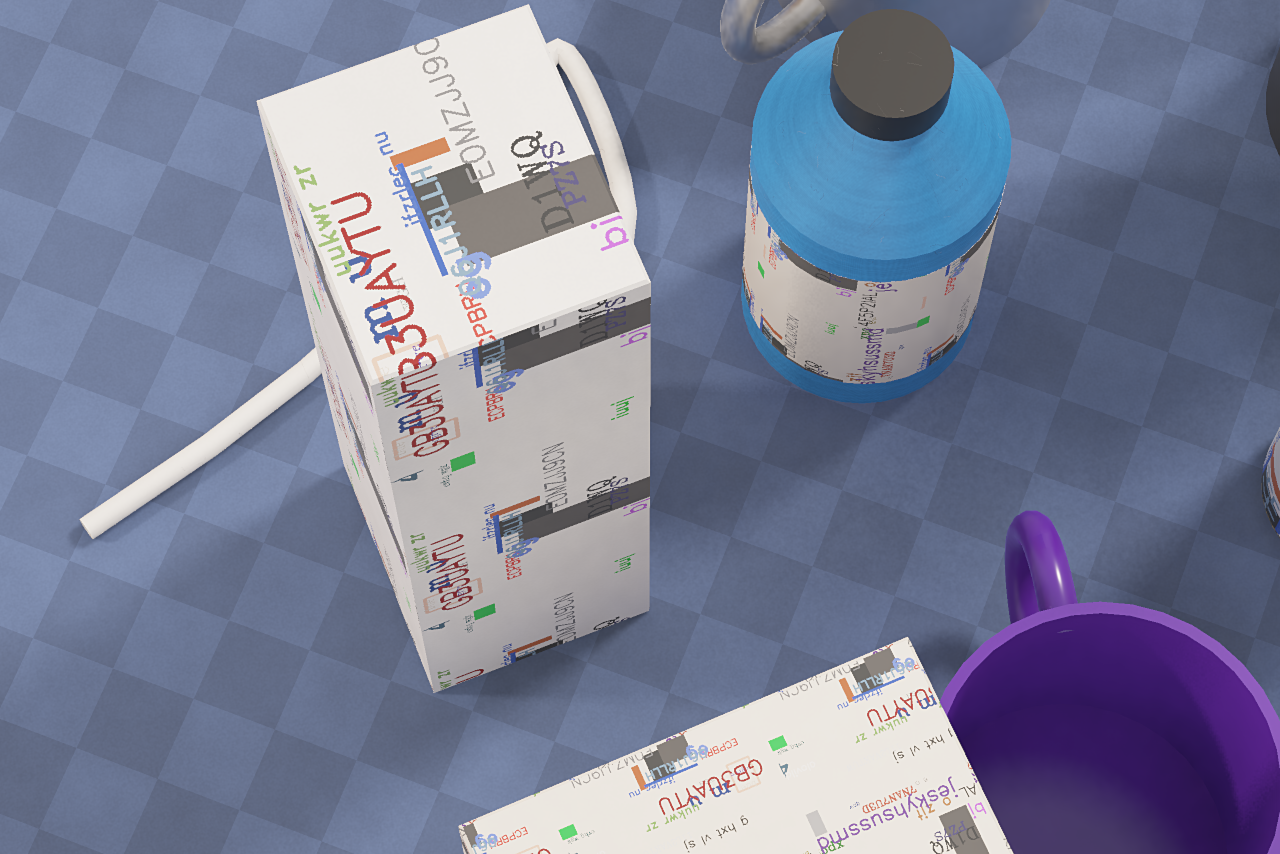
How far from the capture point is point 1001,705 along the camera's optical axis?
0.893m

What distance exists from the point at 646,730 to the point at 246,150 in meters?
0.210

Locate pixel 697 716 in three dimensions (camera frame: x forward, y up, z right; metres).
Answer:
(0.909, -0.079, 0.016)

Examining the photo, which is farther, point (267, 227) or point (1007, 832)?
point (267, 227)

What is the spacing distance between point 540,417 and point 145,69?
0.276 metres

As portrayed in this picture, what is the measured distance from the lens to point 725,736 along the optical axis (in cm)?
73.4

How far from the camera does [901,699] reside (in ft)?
2.418

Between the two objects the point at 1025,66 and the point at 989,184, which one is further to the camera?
the point at 1025,66

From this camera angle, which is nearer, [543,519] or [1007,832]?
[543,519]

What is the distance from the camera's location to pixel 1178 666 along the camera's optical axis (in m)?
0.851

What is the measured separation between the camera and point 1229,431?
3.079 feet

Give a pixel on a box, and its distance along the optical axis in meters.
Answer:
(475, 339), 0.703 meters

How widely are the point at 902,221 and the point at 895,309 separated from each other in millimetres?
42

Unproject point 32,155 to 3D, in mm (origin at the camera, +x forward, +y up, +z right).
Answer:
(970, 79, -176)

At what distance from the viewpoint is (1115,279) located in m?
0.955

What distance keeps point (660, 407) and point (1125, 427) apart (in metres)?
0.131

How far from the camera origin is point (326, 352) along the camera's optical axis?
81.5 centimetres

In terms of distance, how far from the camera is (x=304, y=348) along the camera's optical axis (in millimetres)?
948
